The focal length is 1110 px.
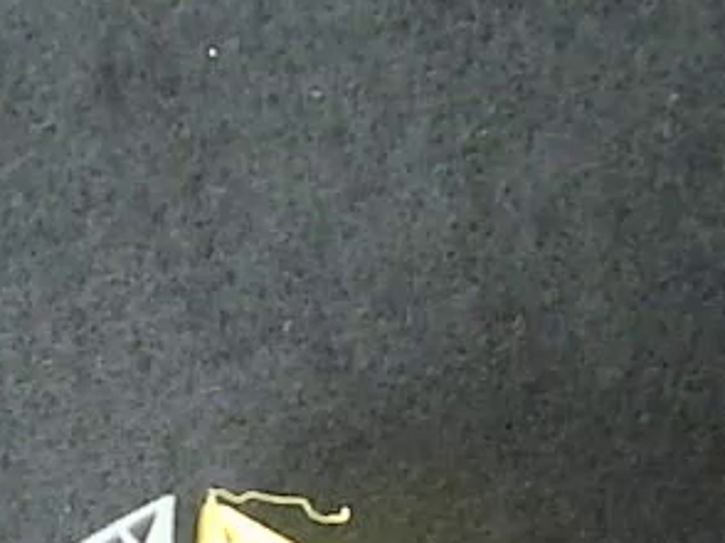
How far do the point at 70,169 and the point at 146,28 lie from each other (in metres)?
0.024

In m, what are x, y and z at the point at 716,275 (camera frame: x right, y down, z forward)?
(0.042, 0.001, 0.139)

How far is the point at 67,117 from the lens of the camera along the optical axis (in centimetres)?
17.3

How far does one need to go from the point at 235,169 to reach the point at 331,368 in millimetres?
32

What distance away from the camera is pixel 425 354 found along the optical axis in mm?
147

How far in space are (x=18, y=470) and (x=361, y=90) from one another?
0.247ft

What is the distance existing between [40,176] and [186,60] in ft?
0.097

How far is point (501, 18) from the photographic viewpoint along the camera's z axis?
15.2 centimetres

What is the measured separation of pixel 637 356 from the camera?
140 mm

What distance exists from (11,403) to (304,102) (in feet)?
0.212

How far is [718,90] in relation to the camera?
146 millimetres

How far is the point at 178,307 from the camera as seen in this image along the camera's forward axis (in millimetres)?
159

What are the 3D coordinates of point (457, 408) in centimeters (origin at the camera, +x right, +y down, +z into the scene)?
(1.2, 1.8, 14.5)

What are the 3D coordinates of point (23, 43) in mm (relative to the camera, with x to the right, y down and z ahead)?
(-54, -36, 178)

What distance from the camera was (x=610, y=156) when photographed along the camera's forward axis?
145 mm

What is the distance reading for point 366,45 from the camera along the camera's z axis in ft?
0.525

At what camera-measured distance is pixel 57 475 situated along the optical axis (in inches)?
6.32

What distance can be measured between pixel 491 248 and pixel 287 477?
41mm
